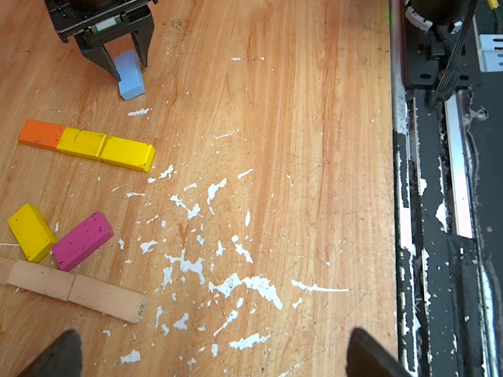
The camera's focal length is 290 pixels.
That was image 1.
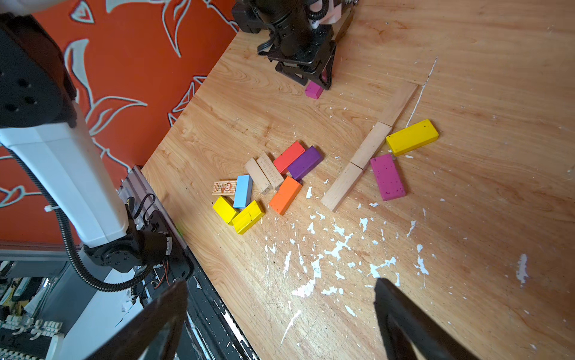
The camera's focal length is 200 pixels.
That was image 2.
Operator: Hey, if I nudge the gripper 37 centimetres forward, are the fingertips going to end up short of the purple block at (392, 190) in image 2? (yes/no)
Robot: no
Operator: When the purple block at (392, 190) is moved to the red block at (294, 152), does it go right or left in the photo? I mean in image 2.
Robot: left
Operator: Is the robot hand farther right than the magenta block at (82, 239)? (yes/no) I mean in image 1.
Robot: yes
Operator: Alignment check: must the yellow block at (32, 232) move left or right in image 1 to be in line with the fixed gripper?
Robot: right
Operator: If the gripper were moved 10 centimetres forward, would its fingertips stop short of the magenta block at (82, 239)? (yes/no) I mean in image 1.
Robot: yes
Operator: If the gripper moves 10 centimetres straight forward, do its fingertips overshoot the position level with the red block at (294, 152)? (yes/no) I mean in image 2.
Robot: no
